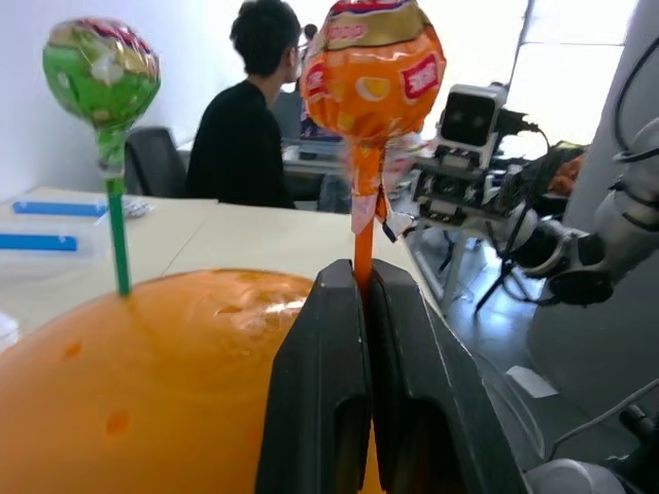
What's the z-distance of point column 349, row 285 from the camera, in cm?
approx. 8.1 centimeters
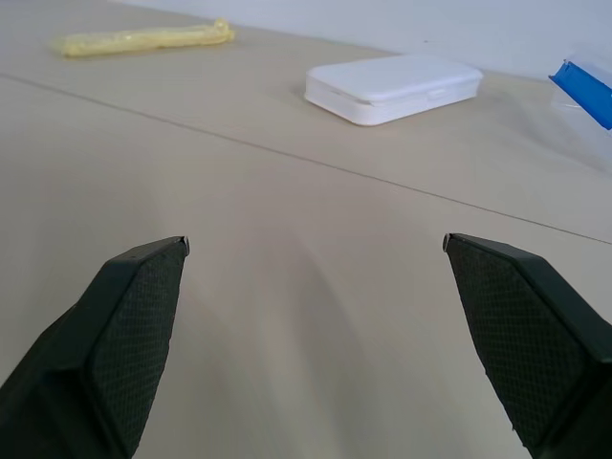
What's the z-distance of point column 289, row 356 from the camera, in cm?
approx. 13.6 centimeters
